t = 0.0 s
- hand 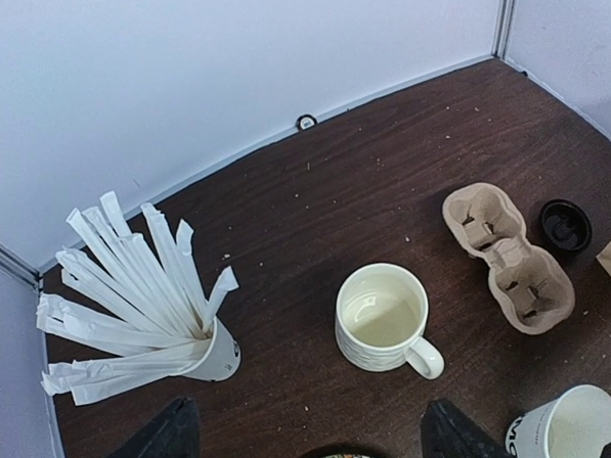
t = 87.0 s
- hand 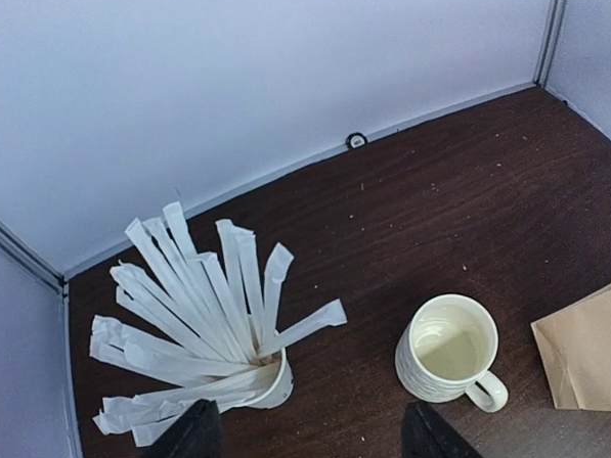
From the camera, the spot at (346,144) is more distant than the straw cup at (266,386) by 34 cm.
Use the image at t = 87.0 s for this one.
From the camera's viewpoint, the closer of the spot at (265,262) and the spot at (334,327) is the spot at (334,327).
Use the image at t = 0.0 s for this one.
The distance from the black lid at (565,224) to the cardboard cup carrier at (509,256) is 15 cm.
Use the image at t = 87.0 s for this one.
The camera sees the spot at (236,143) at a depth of 54 cm.
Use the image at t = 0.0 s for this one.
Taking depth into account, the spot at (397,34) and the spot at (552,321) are 56 cm apart.
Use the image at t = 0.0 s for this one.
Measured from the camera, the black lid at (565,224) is 41 cm away.
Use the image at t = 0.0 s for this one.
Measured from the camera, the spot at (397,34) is 58 cm away.
